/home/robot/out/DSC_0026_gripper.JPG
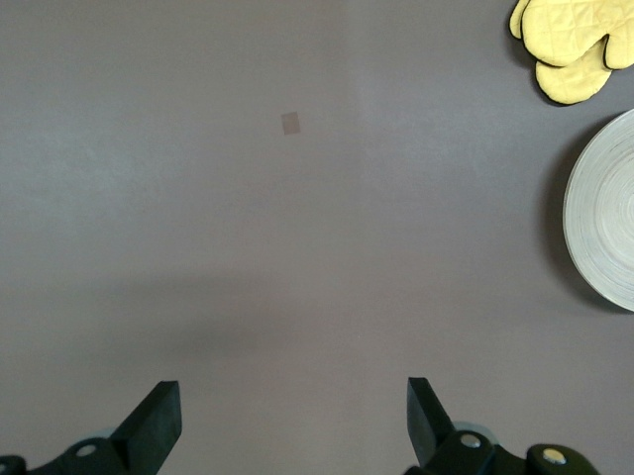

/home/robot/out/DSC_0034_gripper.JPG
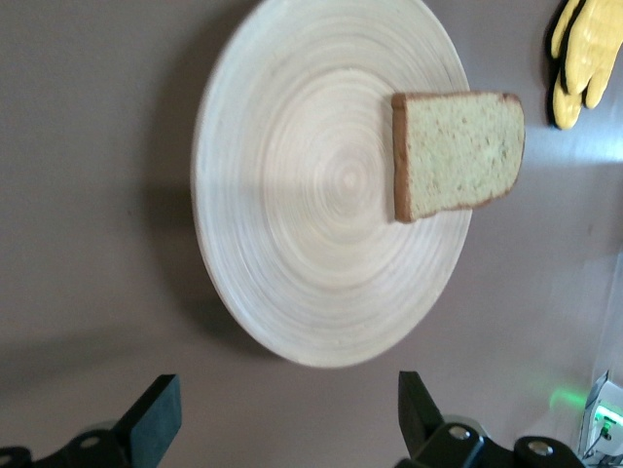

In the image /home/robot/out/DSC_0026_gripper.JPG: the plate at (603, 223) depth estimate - 53.0 cm
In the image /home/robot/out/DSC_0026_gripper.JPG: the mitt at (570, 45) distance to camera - 50.3 cm
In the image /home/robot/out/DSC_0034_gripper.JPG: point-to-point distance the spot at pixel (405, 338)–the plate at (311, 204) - 22.2 cm
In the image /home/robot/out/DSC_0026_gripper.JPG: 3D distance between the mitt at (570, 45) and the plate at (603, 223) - 24.5 cm
